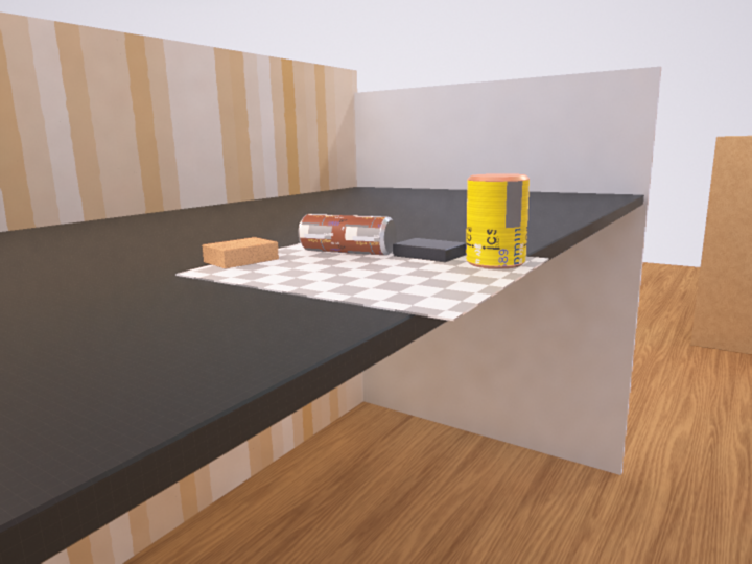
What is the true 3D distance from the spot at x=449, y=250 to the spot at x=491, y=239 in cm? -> About 7.1 cm
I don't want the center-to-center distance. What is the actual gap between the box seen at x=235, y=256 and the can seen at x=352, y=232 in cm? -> About 4.5 cm
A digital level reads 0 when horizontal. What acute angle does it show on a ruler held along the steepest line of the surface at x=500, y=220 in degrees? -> About 90°
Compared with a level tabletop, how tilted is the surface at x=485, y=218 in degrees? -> About 90°
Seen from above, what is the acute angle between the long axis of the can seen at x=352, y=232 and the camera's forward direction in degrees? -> About 66°
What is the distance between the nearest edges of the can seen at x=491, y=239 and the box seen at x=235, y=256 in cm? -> About 25.2 cm
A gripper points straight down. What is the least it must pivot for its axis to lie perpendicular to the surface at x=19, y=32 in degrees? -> About 90°
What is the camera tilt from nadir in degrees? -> About 76°
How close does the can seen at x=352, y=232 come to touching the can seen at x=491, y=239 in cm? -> About 11.0 cm
